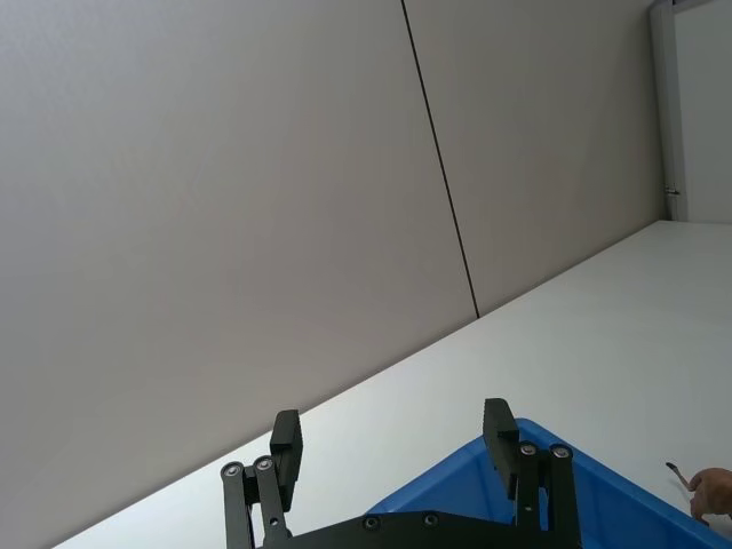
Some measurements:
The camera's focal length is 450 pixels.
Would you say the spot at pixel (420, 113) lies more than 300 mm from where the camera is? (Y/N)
Y
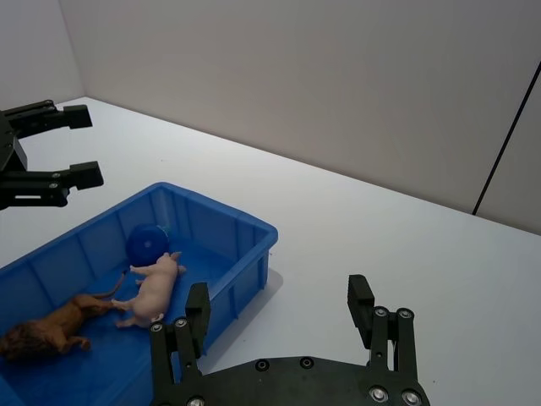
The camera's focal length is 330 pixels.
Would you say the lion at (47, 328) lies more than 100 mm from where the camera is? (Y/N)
Y
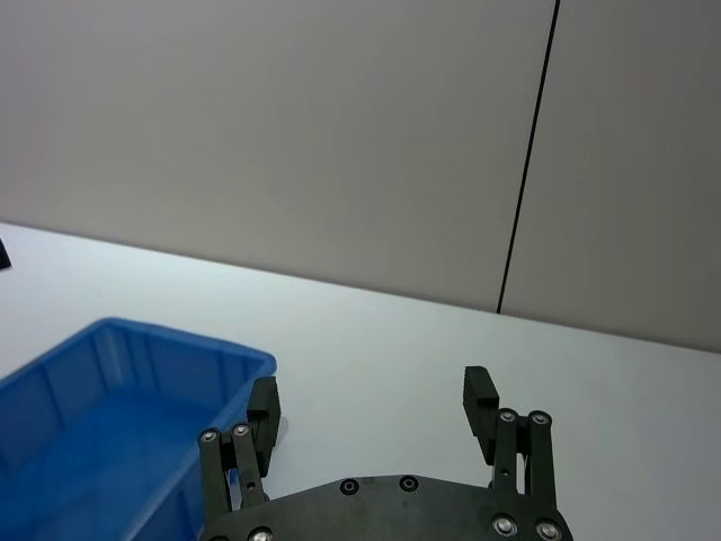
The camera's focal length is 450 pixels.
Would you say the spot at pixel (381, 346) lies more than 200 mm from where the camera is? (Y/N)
Y
